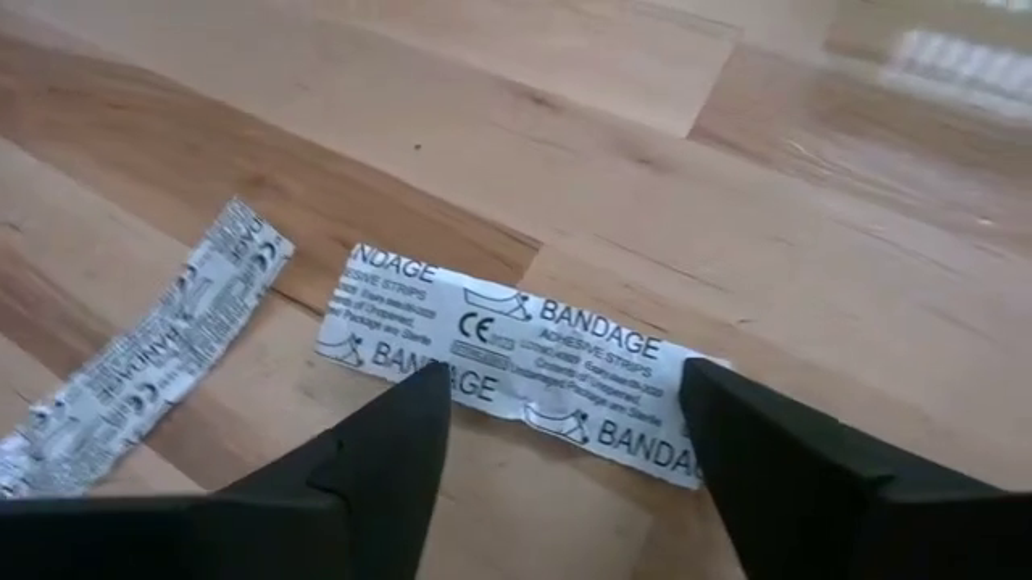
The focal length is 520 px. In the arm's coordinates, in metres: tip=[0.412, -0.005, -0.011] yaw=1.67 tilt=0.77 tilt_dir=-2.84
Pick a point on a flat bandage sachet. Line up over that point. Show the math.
Flat bandage sachet: pixel (516, 363)
Where the gripper would land: (577, 381)
Offset right in the image ~ -0.013 m
Offset up in the image ~ 0.004 m
Image right, in the arm's axes = (cos(yaw), sin(yaw)) = (cos(1.67), sin(1.67)) = (-0.099, 0.995)
Image up, in the arm's axes = (-sin(yaw), cos(yaw)) = (-0.995, -0.099)
Move = offset right * image right + offset up * image up = -0.013 * (-0.099, 0.995) + 0.004 * (-0.995, -0.099) = (-0.003, -0.013) m
Goal = tip + move = (0.412, -0.005) + (-0.003, -0.013) = (0.409, -0.018) m
Distance to move = sqrt((-0.003)**2 + (-0.013)**2) = 0.013 m
Lined up before the move (within 0.02 m)? 0.013 < 0.02, so yes
